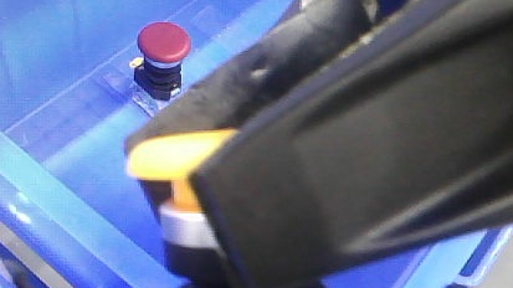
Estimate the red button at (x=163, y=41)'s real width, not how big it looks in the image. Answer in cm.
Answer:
3.7 cm
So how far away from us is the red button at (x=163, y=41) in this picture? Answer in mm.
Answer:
439 mm
